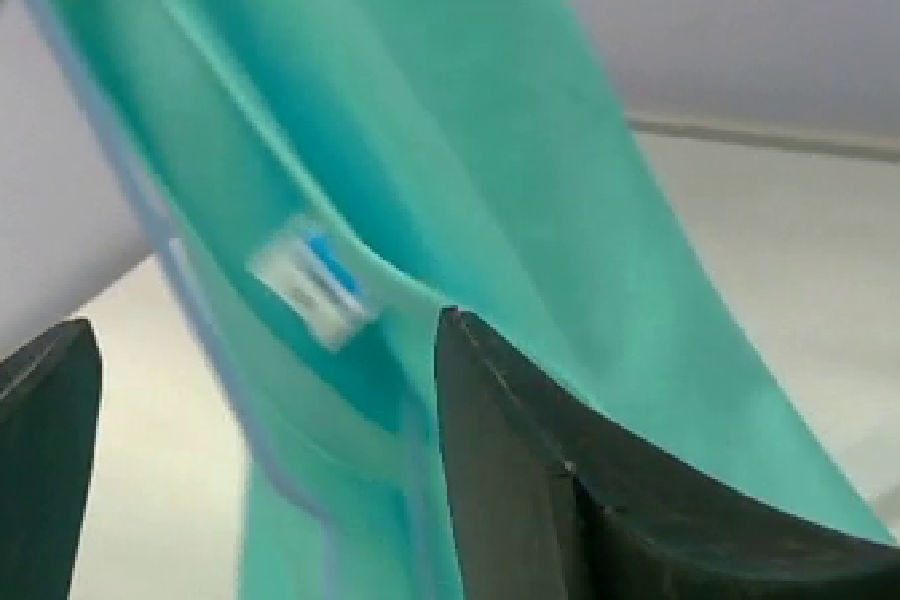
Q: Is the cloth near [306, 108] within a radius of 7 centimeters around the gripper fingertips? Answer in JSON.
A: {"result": false}
